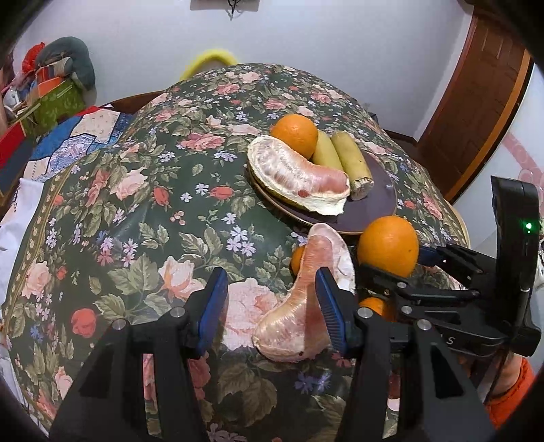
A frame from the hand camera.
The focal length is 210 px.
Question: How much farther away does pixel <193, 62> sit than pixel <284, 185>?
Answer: 80 centimeters.

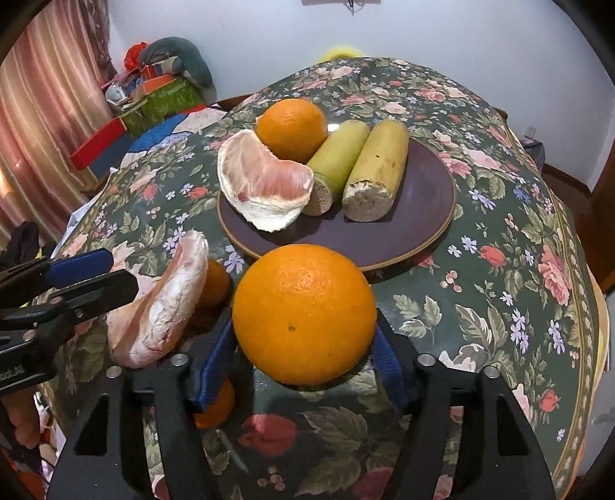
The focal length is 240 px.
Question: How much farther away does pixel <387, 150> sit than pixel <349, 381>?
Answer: 6 centimeters.

